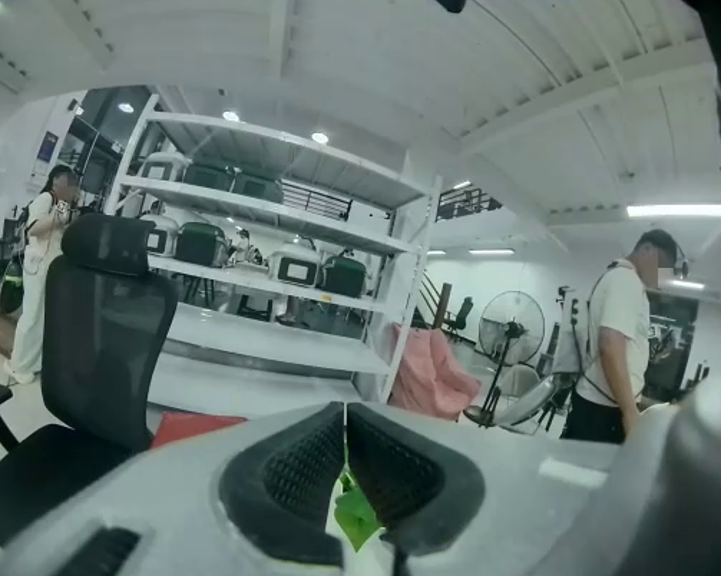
Query: Which is farther from the spot the photo was taken from, the point at (x=480, y=403) or the point at (x=513, y=244)?
Result: the point at (x=513, y=244)
Query: What's the z-distance of the point at (x=321, y=340) from the camera?
Result: about 1.66 m
Query: What's the depth of the point at (x=489, y=324) in this frame?
Result: about 2.37 m
Query: Estimate the camera's range to the point at (x=264, y=158).
Result: about 1.33 m
